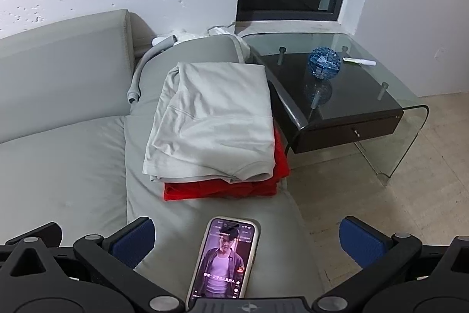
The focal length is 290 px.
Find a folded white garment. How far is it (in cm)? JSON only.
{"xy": [214, 123], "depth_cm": 50.3}
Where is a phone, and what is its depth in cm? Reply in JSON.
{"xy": [225, 260], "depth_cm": 40.4}
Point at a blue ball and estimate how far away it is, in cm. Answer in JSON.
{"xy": [324, 65], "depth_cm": 71.5}
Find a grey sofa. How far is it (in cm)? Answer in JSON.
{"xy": [34, 165], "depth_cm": 55.2}
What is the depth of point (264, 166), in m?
0.447
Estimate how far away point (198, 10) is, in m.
0.791
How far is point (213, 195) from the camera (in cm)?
47.8
